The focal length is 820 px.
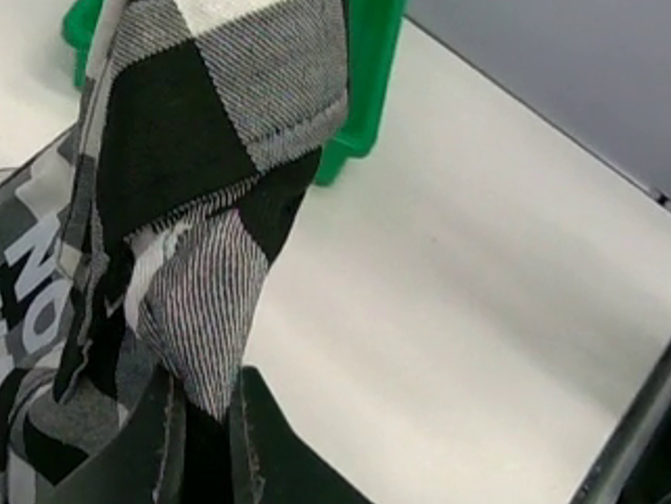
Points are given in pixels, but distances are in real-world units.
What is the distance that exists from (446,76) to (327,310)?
13.60 inches

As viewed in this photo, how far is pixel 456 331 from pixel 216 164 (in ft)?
1.642

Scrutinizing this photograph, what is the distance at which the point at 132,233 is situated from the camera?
133 millimetres

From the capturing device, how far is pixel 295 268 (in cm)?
59.3

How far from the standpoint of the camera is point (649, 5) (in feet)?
2.654

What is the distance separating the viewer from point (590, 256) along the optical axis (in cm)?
72.6

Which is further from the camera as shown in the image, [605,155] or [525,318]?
[605,155]

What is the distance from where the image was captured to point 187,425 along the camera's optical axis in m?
0.121

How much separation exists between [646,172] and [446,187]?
0.282 meters

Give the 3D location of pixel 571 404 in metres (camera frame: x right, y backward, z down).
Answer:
(0.168, -0.610, 0.110)

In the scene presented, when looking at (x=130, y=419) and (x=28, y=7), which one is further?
(x=28, y=7)

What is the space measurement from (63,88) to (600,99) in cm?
54.3

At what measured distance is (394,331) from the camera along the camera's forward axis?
590mm

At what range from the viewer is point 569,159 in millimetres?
808

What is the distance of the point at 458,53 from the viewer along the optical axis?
0.908 meters

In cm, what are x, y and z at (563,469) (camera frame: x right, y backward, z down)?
(15.2, -56.9, 14.7)

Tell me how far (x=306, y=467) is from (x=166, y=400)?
0.101 ft

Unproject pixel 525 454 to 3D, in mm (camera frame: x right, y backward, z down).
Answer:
(126, -565, 137)

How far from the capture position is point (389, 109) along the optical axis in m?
0.757

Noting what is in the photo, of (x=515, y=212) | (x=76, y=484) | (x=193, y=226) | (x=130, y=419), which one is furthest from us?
(x=515, y=212)

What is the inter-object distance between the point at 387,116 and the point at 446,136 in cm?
5.7

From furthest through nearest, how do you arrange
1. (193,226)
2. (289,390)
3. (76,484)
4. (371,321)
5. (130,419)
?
(371,321), (289,390), (193,226), (130,419), (76,484)

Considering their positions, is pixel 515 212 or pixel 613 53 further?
pixel 613 53
